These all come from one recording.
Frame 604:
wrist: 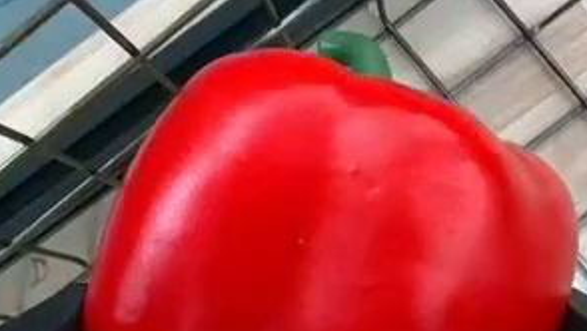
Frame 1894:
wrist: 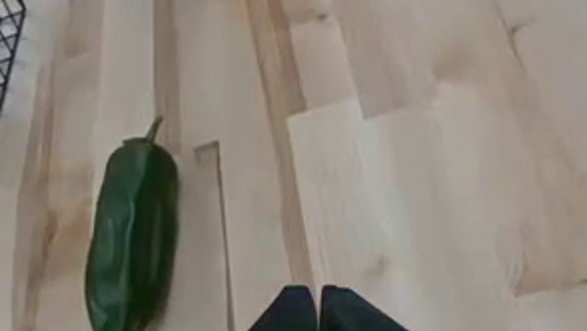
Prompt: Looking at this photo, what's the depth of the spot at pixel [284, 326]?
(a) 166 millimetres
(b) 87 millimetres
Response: b

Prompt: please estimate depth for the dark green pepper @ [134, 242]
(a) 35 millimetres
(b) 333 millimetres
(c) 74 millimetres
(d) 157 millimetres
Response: b

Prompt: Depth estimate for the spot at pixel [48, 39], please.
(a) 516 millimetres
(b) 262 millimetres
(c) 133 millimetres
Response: a

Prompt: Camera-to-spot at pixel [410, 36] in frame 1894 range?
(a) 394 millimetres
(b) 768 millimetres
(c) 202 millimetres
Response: a

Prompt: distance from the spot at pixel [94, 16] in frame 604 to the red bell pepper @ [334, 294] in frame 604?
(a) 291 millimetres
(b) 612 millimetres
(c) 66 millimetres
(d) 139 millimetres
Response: c

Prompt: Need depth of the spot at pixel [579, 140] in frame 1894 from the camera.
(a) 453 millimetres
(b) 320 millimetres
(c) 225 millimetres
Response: b

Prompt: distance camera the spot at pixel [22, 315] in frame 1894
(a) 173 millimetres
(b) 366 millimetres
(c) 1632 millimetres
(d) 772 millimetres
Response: b

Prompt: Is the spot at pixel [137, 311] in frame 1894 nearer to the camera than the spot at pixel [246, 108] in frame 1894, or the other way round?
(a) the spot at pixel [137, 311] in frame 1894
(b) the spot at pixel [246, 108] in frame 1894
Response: a

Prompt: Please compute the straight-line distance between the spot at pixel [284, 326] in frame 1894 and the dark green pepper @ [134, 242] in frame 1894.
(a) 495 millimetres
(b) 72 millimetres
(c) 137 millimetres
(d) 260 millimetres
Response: d

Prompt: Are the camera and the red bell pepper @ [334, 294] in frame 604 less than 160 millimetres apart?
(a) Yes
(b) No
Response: a

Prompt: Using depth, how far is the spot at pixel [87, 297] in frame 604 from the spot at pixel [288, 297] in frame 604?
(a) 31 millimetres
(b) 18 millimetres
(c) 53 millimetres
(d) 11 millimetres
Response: a

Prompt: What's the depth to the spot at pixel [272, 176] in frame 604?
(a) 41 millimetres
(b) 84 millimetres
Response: b

